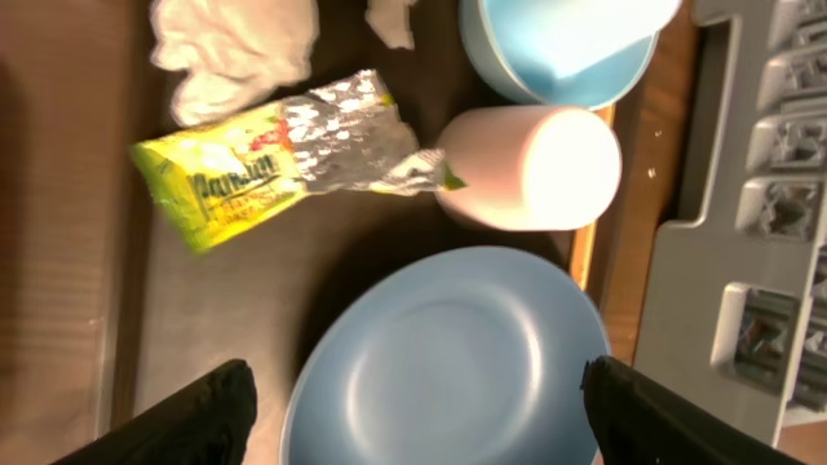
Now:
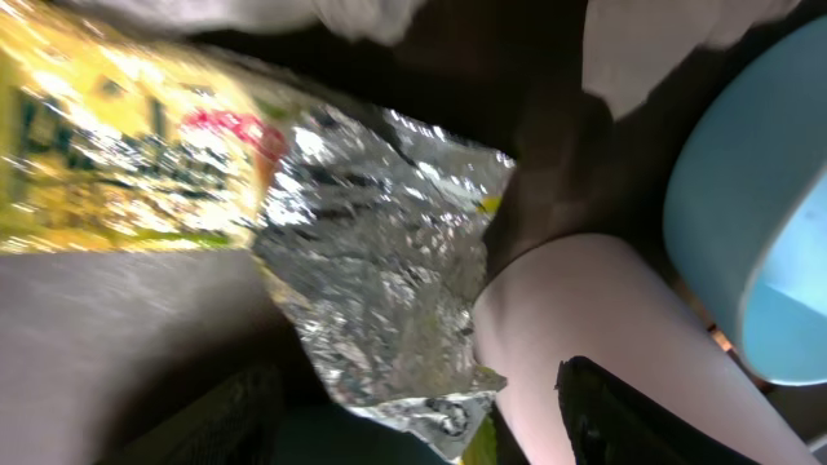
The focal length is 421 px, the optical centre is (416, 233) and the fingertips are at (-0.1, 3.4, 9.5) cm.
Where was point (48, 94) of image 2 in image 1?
[196, 172]
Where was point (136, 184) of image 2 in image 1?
[244, 191]
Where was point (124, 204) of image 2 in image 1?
[245, 203]
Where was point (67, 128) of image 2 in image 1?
[210, 181]
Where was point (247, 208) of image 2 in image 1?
[291, 172]
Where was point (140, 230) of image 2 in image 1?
[256, 211]
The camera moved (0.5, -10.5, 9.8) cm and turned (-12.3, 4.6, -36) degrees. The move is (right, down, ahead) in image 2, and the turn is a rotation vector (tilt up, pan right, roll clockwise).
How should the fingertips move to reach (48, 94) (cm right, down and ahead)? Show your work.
In image 1: (196, 172)
Lens distortion: small
With the camera's turn undone = (196, 172) rotated by (12.3, -4.6, 36) degrees = (250, -73)
Shift in x = 250 − 48 = 202 px
Pixels from centre = 250 − 416 = -166 px
Depth = (focal length × move right − pixels from centre × move ahead) ÷ shift = (421 × 0.5 − (-166) × 9.8) ÷ 202 = (210.5 − (-1626.8)) ÷ 202 = 1837.3 ÷ 202 = 9.1 cm
Right of the camera = (x − centre x) × depth ÷ focal length = (48 − 416) × 9.1 ÷ 421 = -8.0 cm
Down from the camera = (y − centre y) × depth ÷ focal length = (94 − 233) × 9.1 ÷ 421 = -3.0 cm
Offset = (right, down, depth) − fingertips = (-8.0, -3.0, 9.1) − (-0.1, 3.4, 9.5) = (-7.9, -6.4, -0.4) cm
Between the fingers? no
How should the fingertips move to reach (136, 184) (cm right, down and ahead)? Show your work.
In image 1: (244, 191)
Lens distortion: small
With the camera's turn undone = (244, 191) rotated by (12.3, -4.6, 36) degrees = (285, -18)
Shift in y = -18 − 184 = -202 px
Pixels from centre = -18 − 233 = -251 px
Depth = (focal length × move down − pixels from centre × move ahead) ÷ shift = (421 × (-10.5) − (-251) × 9.8) ÷ (-202) = (-4420.5 − (-2459.8)) ÷ (-202) = -1960.7 ÷ (-202) = 9.7 cm
Right of the camera = (x − centre x) × depth ÷ focal length = (136 − 416) × 9.7 ÷ 421 = -6.5 cm
Down from the camera = (y − centre y) × depth ÷ focal length = (184 − 233) × 9.7 ÷ 421 = -1.1 cm
Offset = (right, down, depth) − fingertips = (-6.5, -1.1, 9.7) − (-0.1, 3.4, 9.5) = (-6.4, -4.5, 0.2) cm
Between the fingers? no
